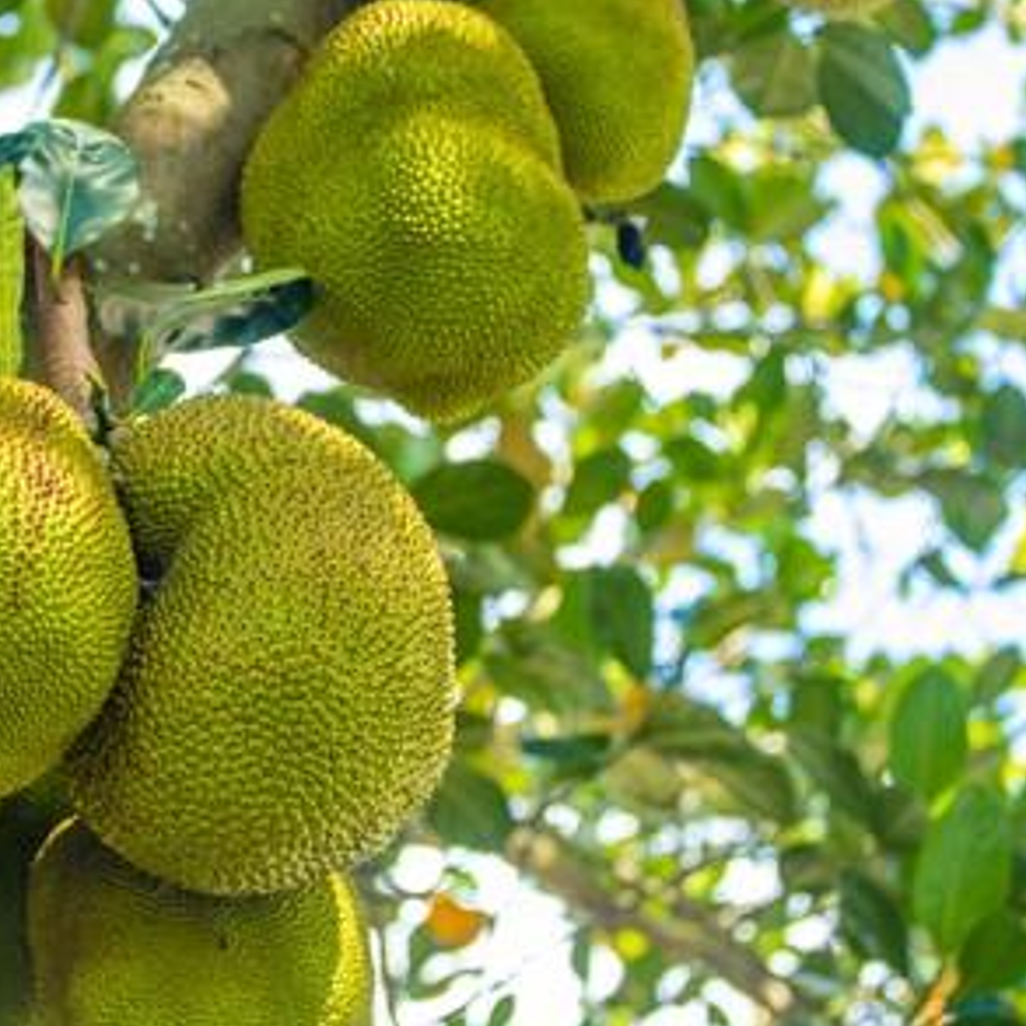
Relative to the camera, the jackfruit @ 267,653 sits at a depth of 2.20 meters.
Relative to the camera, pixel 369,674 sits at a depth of 2.22 meters.
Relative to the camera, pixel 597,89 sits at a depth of 2.80 meters.
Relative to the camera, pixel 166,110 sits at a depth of 2.67 meters.
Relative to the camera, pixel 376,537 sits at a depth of 2.27 meters.
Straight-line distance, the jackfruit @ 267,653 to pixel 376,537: 0.12 meters.
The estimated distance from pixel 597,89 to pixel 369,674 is 0.73 meters.
